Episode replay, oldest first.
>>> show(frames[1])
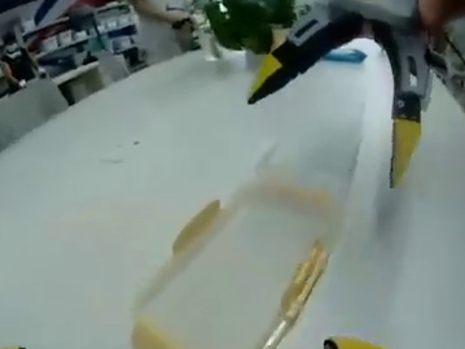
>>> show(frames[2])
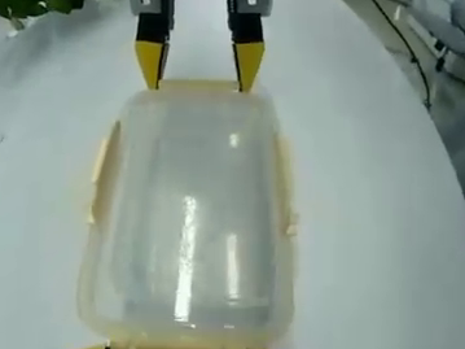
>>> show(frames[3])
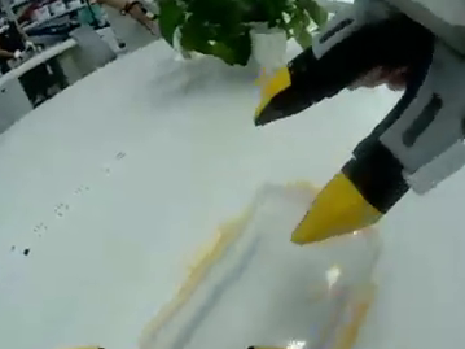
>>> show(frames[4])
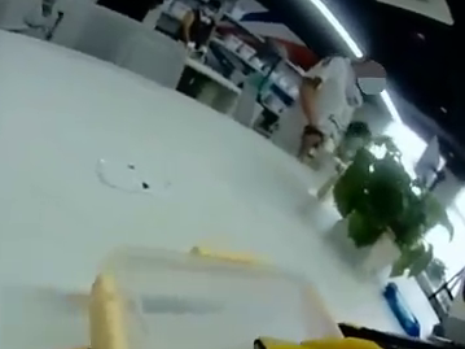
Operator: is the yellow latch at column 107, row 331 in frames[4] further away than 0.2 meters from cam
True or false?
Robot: False
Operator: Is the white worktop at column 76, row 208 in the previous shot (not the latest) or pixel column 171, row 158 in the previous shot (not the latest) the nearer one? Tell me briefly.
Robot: The white worktop at column 76, row 208 in the previous shot (not the latest) is nearer.
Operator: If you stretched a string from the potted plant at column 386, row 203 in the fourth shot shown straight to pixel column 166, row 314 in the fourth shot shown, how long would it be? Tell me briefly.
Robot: Estimated: 0.554 meters.
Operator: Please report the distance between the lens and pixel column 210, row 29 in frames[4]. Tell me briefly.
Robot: Looks like 3.635 meters.
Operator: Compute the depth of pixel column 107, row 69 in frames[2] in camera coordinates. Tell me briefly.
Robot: 0.344 meters.
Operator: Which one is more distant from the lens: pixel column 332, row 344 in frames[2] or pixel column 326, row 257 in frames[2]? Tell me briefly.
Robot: The farther one is pixel column 326, row 257 in frames[2].
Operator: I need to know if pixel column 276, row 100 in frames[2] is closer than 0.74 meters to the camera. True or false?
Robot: True
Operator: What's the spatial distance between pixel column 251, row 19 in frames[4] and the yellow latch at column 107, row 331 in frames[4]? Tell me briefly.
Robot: Roughly 5.713 meters.
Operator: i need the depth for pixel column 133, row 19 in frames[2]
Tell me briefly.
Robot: The depth is 0.428 meters.
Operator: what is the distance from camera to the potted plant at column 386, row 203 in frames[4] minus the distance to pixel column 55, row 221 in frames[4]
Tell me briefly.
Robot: 0.369 meters more distance.
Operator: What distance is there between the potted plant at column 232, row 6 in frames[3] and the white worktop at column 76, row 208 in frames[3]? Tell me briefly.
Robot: Just about 0.432 meters.
